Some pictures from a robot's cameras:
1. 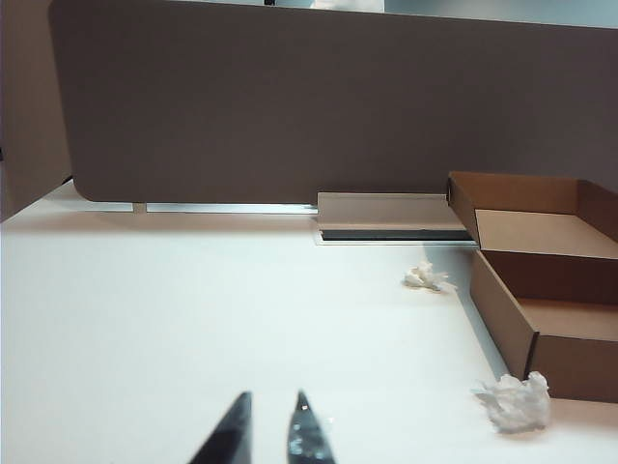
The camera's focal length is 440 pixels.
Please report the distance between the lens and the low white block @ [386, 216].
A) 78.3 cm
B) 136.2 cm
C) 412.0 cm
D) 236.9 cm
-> A) 78.3 cm
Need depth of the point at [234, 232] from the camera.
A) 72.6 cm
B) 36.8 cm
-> A) 72.6 cm
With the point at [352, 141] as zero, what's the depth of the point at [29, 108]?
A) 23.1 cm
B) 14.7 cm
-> B) 14.7 cm
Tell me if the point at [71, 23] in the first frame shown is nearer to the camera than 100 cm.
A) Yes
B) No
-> A) Yes
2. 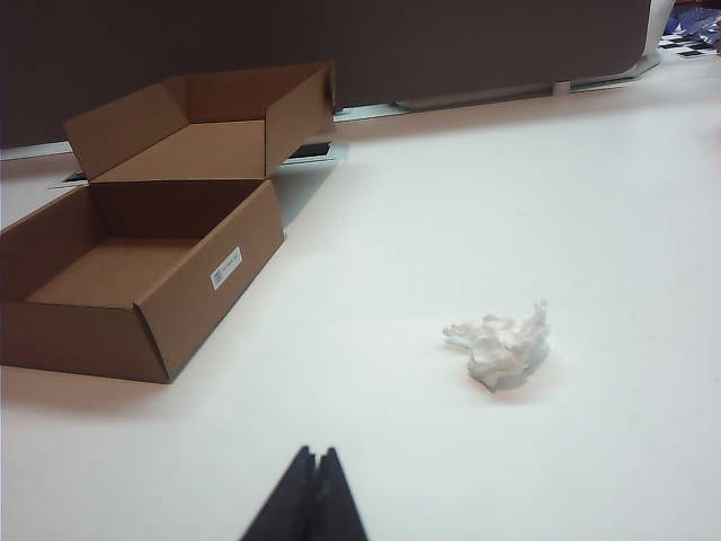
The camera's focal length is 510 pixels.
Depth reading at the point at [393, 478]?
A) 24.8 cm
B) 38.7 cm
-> A) 24.8 cm
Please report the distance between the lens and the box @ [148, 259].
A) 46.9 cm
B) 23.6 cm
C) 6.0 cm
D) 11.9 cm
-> A) 46.9 cm
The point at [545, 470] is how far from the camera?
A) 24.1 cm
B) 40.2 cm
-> A) 24.1 cm
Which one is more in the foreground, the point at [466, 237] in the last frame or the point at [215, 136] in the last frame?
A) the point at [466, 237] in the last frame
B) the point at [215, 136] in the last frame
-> A) the point at [466, 237] in the last frame
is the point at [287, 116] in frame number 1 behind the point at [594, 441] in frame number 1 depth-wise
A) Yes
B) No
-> A) Yes
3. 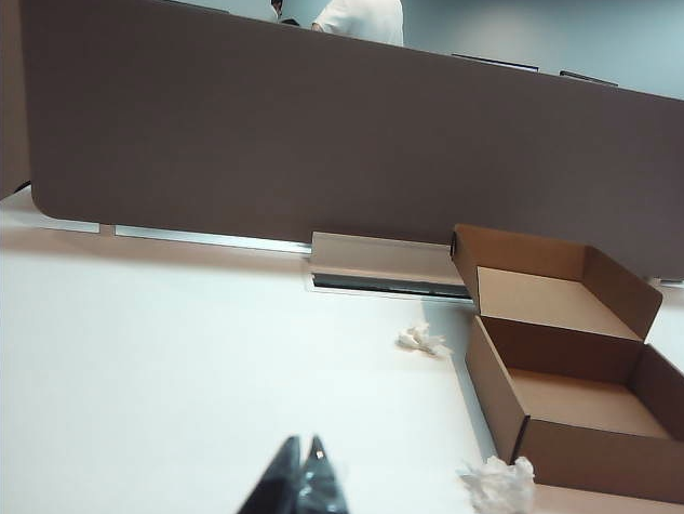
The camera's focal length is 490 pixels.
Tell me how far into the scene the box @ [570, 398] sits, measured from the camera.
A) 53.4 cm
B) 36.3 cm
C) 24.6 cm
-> A) 53.4 cm
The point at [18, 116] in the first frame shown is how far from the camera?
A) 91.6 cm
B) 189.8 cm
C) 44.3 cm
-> A) 91.6 cm
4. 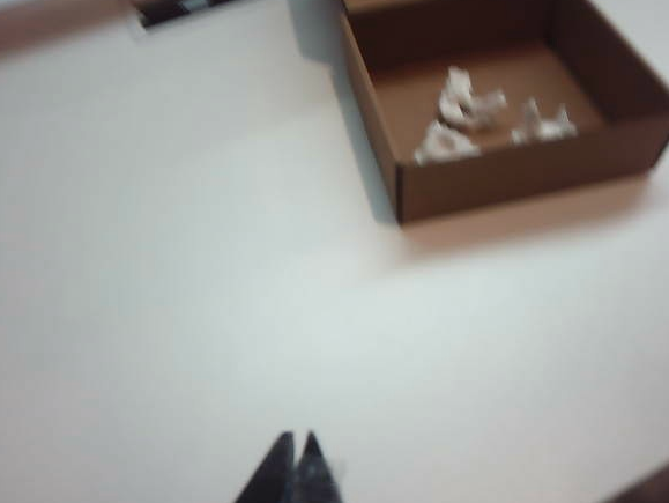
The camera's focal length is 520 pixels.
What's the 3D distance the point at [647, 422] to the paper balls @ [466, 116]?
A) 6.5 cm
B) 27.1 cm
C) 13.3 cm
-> B) 27.1 cm
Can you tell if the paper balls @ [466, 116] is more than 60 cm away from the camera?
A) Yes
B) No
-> B) No
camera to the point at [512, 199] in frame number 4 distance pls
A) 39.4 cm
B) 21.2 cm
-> A) 39.4 cm
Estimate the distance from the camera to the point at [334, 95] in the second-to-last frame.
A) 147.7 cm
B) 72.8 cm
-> B) 72.8 cm
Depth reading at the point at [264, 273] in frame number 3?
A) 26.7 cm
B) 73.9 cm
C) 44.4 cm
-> B) 73.9 cm
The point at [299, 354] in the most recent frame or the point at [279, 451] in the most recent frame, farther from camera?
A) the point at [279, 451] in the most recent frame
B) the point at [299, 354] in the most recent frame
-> B) the point at [299, 354] in the most recent frame
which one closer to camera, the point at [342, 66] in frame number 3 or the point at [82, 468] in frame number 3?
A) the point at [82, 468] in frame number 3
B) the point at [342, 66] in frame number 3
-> A) the point at [82, 468] in frame number 3
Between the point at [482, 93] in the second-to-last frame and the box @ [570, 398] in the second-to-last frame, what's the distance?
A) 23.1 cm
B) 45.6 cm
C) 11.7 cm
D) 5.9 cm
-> B) 45.6 cm
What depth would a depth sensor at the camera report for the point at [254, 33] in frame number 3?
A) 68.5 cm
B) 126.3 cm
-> A) 68.5 cm
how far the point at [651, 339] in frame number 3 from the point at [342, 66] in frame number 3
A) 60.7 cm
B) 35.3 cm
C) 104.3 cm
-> A) 60.7 cm
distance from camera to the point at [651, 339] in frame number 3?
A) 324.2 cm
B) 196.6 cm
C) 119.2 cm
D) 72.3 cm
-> D) 72.3 cm
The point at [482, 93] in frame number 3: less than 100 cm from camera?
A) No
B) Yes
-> B) Yes
